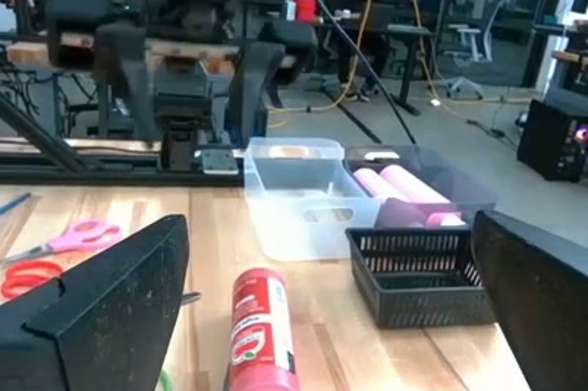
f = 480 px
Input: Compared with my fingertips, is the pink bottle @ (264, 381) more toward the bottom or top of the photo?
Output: bottom
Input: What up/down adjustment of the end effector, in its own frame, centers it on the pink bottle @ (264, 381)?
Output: 19.3 centimetres down
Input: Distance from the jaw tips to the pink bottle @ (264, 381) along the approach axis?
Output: 14.9 centimetres
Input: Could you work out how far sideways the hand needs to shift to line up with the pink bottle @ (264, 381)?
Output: 3.2 centimetres left
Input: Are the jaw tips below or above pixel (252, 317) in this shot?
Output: above
